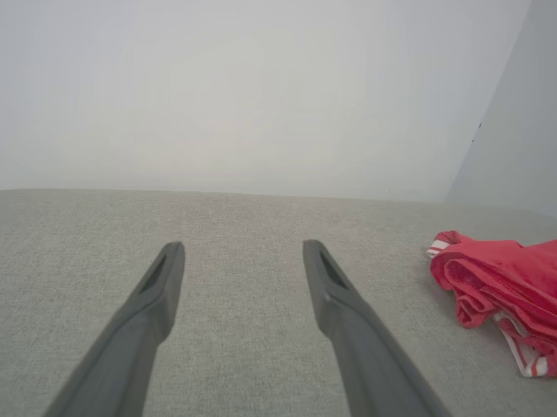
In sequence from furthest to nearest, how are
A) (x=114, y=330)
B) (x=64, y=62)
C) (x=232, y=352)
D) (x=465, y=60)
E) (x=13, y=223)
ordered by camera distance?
(x=465, y=60) → (x=64, y=62) → (x=13, y=223) → (x=232, y=352) → (x=114, y=330)

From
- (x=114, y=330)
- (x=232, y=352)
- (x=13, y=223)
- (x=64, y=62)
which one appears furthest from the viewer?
(x=64, y=62)

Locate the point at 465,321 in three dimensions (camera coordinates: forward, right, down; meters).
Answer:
(0.284, 0.167, 0.101)

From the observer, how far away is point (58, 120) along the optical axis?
19.51 inches

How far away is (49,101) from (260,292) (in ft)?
1.671

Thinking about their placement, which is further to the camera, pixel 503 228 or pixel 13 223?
pixel 503 228

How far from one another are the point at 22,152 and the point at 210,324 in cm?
53.3

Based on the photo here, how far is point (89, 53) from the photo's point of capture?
0.463m

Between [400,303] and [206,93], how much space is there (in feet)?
1.522

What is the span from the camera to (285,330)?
0.810 ft

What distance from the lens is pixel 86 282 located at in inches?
10.33

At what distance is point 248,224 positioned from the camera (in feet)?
1.268

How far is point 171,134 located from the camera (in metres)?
0.560

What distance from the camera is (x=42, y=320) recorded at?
8.68 inches

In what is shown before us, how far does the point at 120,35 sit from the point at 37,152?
0.876ft

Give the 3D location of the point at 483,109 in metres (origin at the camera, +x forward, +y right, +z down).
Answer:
(0.715, 0.469, -0.227)

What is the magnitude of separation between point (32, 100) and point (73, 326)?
1.517 feet

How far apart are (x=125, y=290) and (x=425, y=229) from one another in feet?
1.266

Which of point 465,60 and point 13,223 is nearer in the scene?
point 13,223

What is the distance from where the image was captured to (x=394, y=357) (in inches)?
2.53

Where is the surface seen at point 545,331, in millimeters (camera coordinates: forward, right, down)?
(244, 205, 95)

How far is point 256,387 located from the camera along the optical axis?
0.675 feet

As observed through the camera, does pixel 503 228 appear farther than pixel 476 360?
Yes
